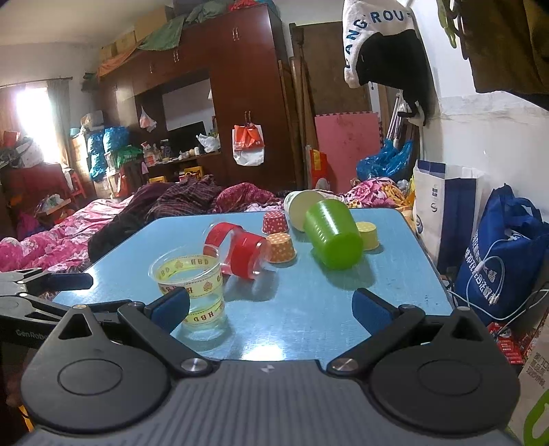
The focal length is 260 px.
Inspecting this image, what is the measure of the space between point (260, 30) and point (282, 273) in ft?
8.861

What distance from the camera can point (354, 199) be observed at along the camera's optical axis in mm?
1240

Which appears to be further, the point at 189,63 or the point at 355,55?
the point at 189,63

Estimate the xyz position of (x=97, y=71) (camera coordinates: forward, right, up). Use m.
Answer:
(2.662, -2.665, 2.460)

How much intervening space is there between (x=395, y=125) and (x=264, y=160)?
4.507 ft

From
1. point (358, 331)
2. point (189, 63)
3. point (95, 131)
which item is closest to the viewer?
point (358, 331)

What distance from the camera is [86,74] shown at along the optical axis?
2762 millimetres

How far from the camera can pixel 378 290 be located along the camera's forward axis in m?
0.277

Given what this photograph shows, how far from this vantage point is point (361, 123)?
2499 millimetres

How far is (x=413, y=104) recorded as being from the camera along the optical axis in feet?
3.604

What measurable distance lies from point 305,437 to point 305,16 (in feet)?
11.214

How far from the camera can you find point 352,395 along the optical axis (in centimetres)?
4.6

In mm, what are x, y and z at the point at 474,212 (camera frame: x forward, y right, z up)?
(631, 645, 63)

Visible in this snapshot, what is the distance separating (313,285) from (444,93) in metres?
1.170

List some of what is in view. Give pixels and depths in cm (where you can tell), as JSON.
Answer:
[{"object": "red cup", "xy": [242, 252], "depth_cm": 30.7}, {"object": "white paper cup", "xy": [302, 208]}, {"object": "green cup", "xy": [333, 238], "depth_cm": 30.3}]

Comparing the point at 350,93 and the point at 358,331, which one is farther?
the point at 350,93

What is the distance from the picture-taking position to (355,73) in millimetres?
1081

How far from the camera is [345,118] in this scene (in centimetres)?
252.4
